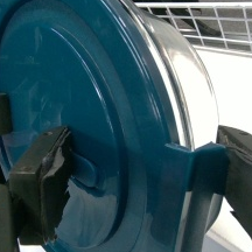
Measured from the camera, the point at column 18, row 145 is 15 cm away.
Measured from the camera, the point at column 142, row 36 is 7 cm away.
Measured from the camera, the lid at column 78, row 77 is 8 cm away.
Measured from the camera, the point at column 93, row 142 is 8 cm away.
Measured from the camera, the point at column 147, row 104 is 7 cm away.
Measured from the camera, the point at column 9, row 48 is 13 cm away.
